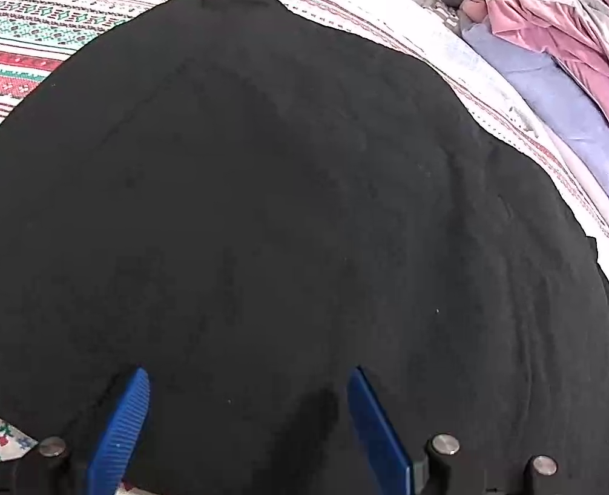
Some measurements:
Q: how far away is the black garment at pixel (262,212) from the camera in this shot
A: From the viewpoint of this photo, the black garment at pixel (262,212) is 16.9 centimeters away.
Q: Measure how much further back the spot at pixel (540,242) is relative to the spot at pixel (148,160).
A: The difference in camera distance, the spot at pixel (540,242) minus the spot at pixel (148,160), is 13.7 centimeters.
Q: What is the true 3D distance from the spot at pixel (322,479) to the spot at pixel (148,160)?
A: Measured point to point, the spot at pixel (322,479) and the spot at pixel (148,160) are 15.7 centimeters apart.
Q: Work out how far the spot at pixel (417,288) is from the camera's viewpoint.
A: In camera coordinates, the spot at pixel (417,288) has a depth of 19.4 centimeters.
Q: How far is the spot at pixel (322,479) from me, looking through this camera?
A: The z-distance from the camera to the spot at pixel (322,479) is 12.8 centimeters.
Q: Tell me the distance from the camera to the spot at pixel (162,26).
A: The distance from the camera to the spot at pixel (162,26) is 20.8 centimeters.
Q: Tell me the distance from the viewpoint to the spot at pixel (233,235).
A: The spot at pixel (233,235) is at a depth of 15.7 centimeters.
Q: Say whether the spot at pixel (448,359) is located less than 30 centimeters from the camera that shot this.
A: Yep
